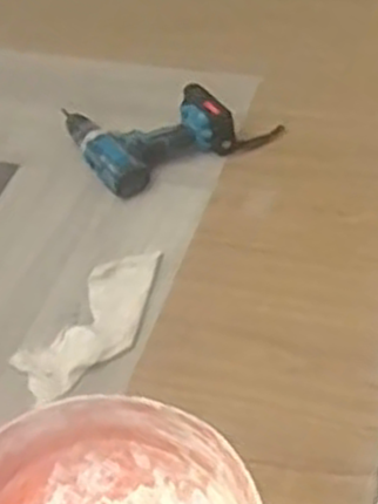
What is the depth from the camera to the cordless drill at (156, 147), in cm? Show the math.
Opposite edges: (89, 165), (285, 126)
Real span across the view ≈ 30.6 cm
Span in pixels = √((285 - 89)² + (165 - 126)²) = 200 px
Focal length ≈ 910 px
Distance from the camera = focal length · real span / span in pixels = 910 · 30.6 / 200 = 139.2 cm
